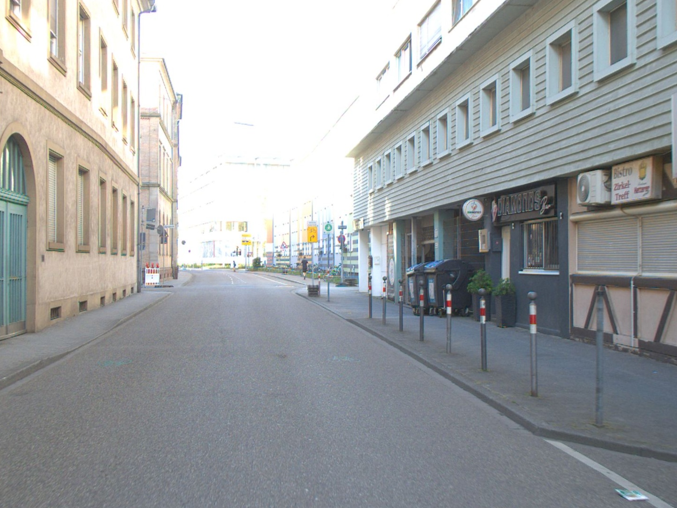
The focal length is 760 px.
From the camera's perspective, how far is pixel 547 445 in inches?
264

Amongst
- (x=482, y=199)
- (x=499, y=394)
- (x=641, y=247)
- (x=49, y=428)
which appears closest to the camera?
(x=49, y=428)

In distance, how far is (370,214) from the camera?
33.2m

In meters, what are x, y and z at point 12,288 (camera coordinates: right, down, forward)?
(-6.64, 0.67, 15.28)

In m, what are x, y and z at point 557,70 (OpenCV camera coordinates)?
(4.11, -3.27, 14.40)

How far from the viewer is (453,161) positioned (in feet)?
68.2

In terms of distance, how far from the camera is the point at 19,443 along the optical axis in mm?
6697

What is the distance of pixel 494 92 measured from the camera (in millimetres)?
18032

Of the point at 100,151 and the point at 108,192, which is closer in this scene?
the point at 100,151

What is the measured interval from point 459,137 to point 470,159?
1035 millimetres

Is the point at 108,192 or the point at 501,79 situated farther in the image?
the point at 108,192

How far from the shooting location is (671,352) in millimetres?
11171

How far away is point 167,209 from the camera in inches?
2159

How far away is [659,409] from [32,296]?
13016mm

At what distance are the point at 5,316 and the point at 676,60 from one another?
12.6 m

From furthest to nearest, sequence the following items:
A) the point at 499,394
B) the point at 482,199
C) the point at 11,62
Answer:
the point at 482,199 → the point at 11,62 → the point at 499,394

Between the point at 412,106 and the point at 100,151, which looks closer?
the point at 100,151

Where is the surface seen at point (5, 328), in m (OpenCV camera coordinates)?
(-6.59, 1.41, 14.87)

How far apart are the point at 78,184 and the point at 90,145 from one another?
2.01 m

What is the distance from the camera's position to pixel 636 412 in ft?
26.1

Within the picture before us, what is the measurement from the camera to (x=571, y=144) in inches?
540

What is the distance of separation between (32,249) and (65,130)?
12.4ft

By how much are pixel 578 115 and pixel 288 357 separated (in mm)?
6432
